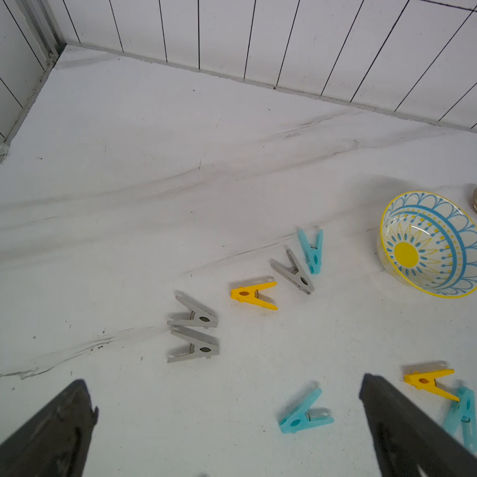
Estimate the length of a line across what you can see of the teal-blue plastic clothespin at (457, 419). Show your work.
Real size ≈ 3.3 cm
Opposite edges: (445, 420), (476, 419)
Size in the image = √((476 − 445)² + (420 − 419)²) = 31 px
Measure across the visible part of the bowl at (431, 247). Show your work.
Real size ≈ 10.6 cm
Opposite edges: (416, 287), (451, 202)
Size in the image = √((451 − 416)² + (287 − 202)²) = 92 px
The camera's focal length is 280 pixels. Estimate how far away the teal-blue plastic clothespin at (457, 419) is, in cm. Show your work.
Depth = focal length × real size ÷ size in the image = 280 × 3.3 ÷ 31 = 29.8 cm
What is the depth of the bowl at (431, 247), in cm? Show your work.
Depth = focal length × real size ÷ size in the image = 280 × 10.6 ÷ 92 = 32.3 cm
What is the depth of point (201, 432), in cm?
27.6
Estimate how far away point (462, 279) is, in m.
0.31
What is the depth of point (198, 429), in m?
0.28
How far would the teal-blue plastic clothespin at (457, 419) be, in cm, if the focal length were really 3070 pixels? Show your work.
Depth = focal length × real size ÷ size in the image = 3070 × 3.3 ÷ 31 = 326.8 cm
